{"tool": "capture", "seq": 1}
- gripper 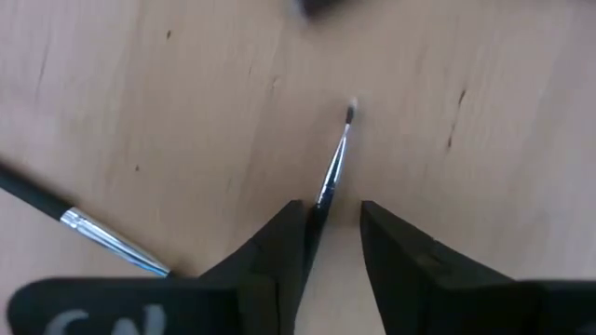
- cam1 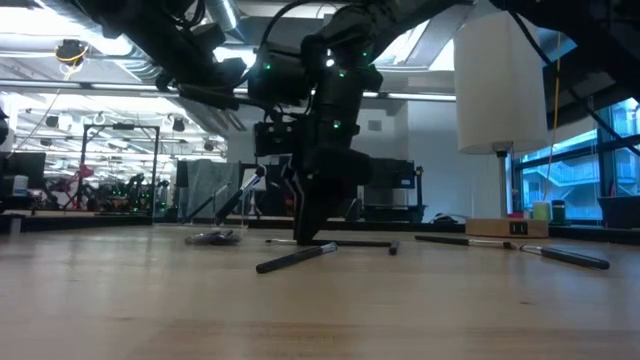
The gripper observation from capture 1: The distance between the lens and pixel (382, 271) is 8.2 cm.
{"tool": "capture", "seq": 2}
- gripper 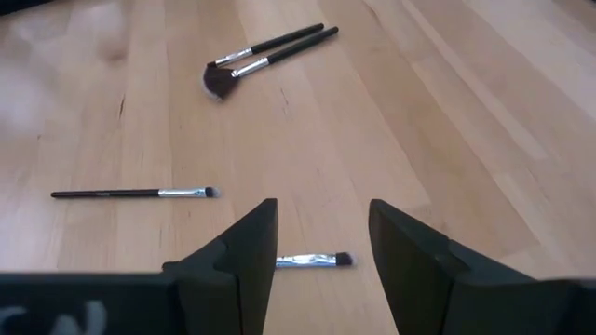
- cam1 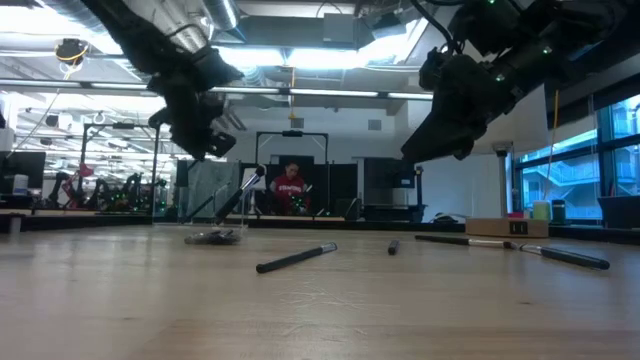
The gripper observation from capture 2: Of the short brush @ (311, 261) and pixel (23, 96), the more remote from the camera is pixel (23, 96).
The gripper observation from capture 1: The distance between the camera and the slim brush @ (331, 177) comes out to 10.1 cm.
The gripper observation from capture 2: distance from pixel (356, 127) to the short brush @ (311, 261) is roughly 11.9 cm
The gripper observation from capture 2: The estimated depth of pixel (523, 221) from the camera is 19.9 cm.
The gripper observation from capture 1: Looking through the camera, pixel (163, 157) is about 9.7 cm away.
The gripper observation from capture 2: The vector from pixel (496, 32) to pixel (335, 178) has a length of 22.4 cm.
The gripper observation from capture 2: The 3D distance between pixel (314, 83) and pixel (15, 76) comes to 37.7 cm.
